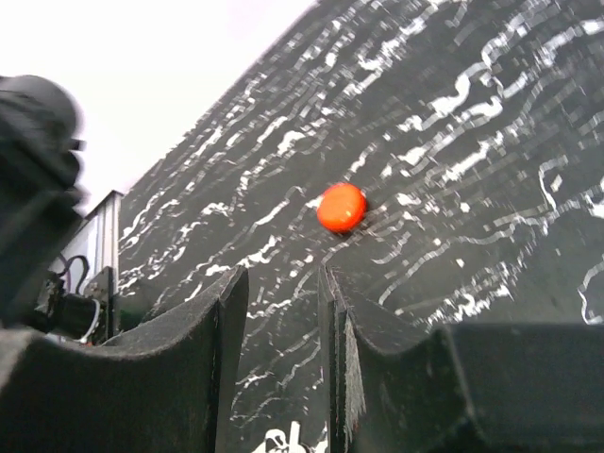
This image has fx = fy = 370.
> distance camera the spot at pixel column 121, row 275
(in inches) Answer in a sentence.
Along the camera's viewing axis, the spot at pixel column 121, row 275 is 23.5 in out.
> How far away does the spot at pixel column 43, row 174 sit from the point where this was shot (inches)? Answer in a sentence.
In this image, the depth of the spot at pixel column 43, row 174 is roughly 7.5 in.
> Of the two, the spot at pixel column 84, row 125 and the spot at pixel column 312, row 168, which one is farther back? Answer in a sentence.
When the spot at pixel column 84, row 125 and the spot at pixel column 312, row 168 are compared by camera distance, the farther is the spot at pixel column 84, row 125.
> Guess how far the spot at pixel column 278, row 140 is from the lens. (in inches) Answer in a sentence.
The spot at pixel column 278, row 140 lies at roughly 19.9 in from the camera.
> What's the camera's distance to the spot at pixel column 91, row 102 (inches)? Answer in a sentence.
The depth of the spot at pixel column 91, row 102 is 25.2 in.
